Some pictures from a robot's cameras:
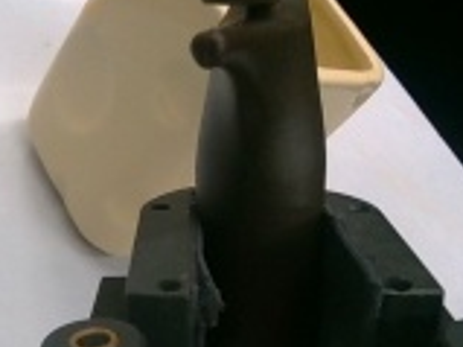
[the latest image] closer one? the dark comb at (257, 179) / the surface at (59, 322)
The dark comb at (257, 179)

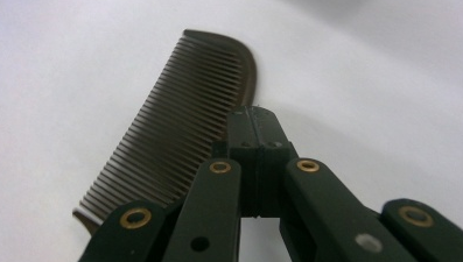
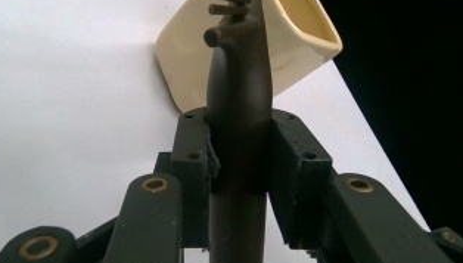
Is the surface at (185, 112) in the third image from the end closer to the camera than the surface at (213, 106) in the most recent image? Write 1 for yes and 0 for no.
0

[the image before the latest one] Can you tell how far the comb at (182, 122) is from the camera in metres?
Approximately 0.113 m

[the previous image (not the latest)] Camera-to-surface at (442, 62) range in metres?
Approximately 0.103 m

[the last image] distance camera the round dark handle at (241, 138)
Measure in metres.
Approximately 0.094 m

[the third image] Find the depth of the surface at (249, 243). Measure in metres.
Approximately 0.100 m

